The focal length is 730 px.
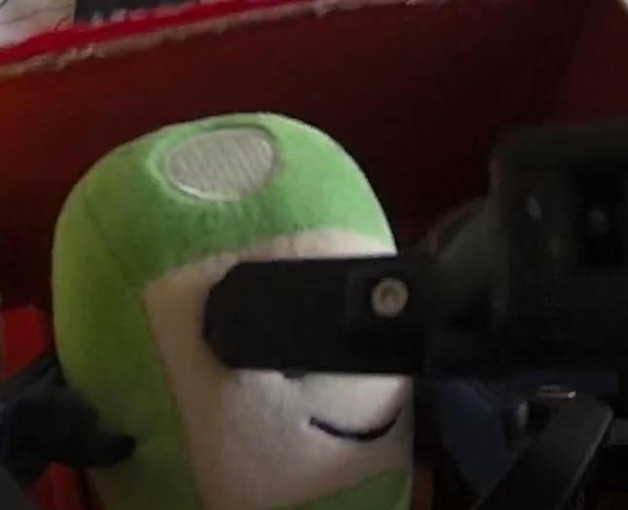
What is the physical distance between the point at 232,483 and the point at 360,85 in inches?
5.88

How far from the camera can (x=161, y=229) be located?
0.119 m

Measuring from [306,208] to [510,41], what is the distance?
0.459 feet

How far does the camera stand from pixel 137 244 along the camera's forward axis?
11.9 cm

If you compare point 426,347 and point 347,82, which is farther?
point 347,82

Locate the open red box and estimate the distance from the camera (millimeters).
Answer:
(436,79), 235 millimeters

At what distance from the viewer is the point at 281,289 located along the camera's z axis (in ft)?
0.356

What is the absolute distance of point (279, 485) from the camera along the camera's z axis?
0.380 feet

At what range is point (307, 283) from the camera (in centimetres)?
10.7

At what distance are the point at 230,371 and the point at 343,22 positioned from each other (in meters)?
0.129

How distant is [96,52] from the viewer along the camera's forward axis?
0.191 metres

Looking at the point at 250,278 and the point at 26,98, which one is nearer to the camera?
the point at 250,278

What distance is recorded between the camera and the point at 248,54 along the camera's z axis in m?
0.207

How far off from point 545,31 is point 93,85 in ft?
0.485

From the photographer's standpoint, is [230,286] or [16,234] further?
[16,234]

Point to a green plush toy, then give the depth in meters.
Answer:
[131, 279], 0.119 meters

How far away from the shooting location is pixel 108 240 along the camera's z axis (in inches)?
4.77

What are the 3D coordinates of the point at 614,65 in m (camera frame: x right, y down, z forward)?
(0.101, -0.060, 0.220)

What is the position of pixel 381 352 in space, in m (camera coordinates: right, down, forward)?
(0.010, 0.014, 0.103)
